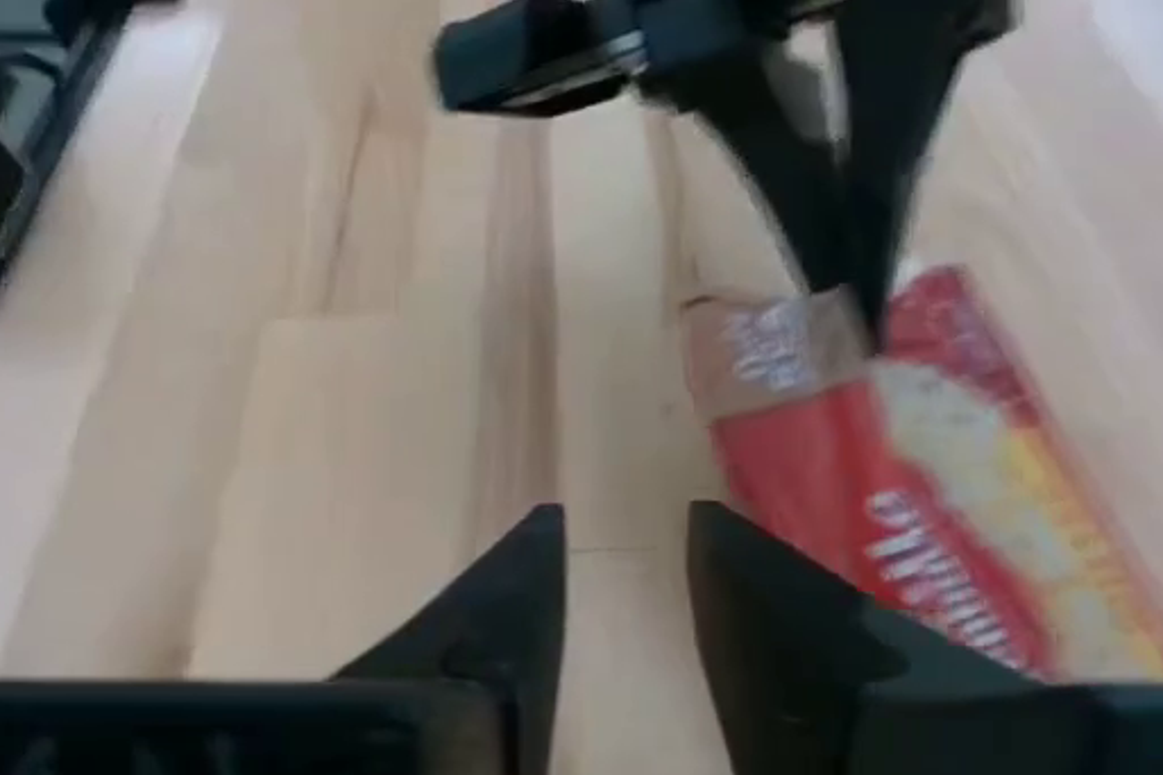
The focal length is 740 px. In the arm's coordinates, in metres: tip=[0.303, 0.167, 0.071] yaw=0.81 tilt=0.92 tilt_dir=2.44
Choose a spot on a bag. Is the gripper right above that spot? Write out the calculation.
Bag: at (935, 479)
Going straight down, the gripper lands at: (624, 662)
Gap right in the picture: about 0.068 m
Gap up in the picture: about 0.027 m
Picture right, in the arm's axes = (cos(yaw), sin(yaw)) = (cos(0.81), sin(0.81)) = (0.689, 0.724)
Picture up, in the arm's axes = (-sin(yaw), cos(yaw)) = (-0.724, 0.689)
Move = gap right * picture right + gap up * picture up = 0.068 * (0.689, 0.724) + 0.027 * (-0.724, 0.689) = (0.027, 0.068) m
Goal = tip + move = (0.303, 0.167) + (0.027, 0.068) = (0.330, 0.235) m
Distance to move = sqrt(0.027^2 + 0.068^2) = 0.073 m
Lined up (within 0.02 m)? 0.073 >= 0.02, so no
